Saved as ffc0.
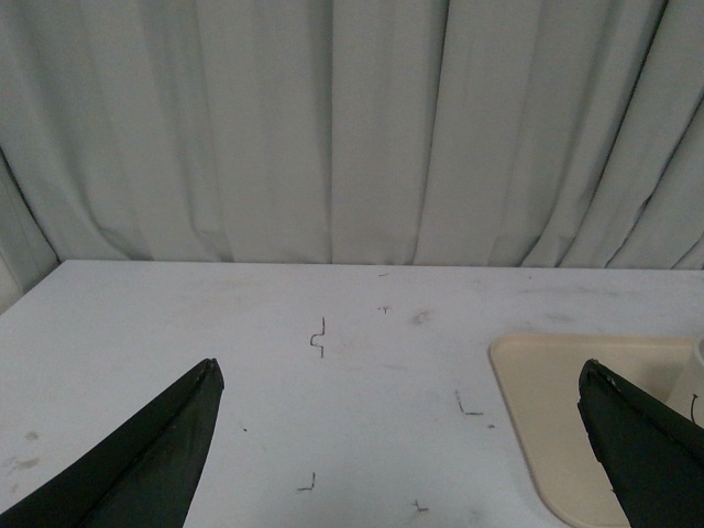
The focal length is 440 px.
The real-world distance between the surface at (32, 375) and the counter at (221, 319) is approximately 0.198 metres.
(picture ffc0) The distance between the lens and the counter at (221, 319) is 0.533 metres.
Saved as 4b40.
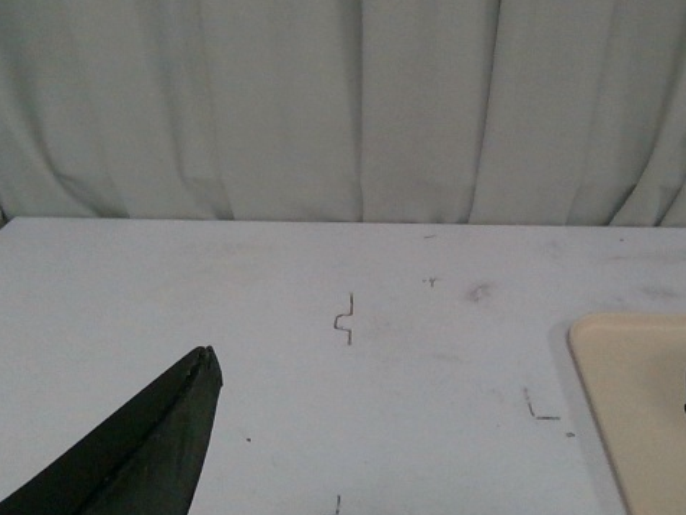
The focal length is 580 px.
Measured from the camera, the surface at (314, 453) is 0.398 metres away.
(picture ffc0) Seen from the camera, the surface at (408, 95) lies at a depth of 0.487 metres.
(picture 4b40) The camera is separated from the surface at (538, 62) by 0.499 metres.
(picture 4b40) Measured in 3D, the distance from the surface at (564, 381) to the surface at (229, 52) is 0.399 metres.
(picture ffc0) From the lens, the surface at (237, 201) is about 0.568 metres away.
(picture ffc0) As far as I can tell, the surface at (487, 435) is 0.394 metres from the camera.
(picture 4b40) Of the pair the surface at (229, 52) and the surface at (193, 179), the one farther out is the surface at (193, 179).
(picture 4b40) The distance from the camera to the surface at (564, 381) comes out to 0.441 metres.
